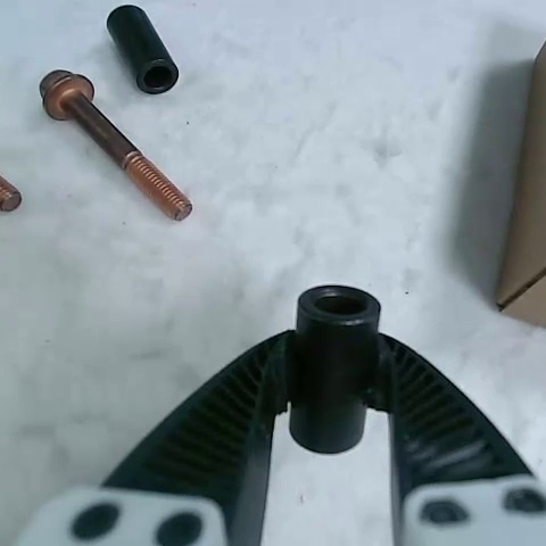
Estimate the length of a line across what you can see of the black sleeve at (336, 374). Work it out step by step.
Actual size ~ 4.1 cm
Endpoints: (331, 285), (341, 452)
Size in the image = sqrt((341 - 331)**2 + (452 - 285)**2) = 167 px
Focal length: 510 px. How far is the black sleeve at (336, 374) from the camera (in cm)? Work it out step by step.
Distance from the camera = focal length * actual size / size in the image = 510 * 4.1 / 167 = 12.5 cm
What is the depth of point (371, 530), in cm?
15.6
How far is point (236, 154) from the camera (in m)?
0.213
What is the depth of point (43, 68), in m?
0.224
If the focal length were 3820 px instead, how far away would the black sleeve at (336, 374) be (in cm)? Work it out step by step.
Distance from the camera = focal length * actual size / size in the image = 3820 * 4.1 / 167 = 93.8 cm
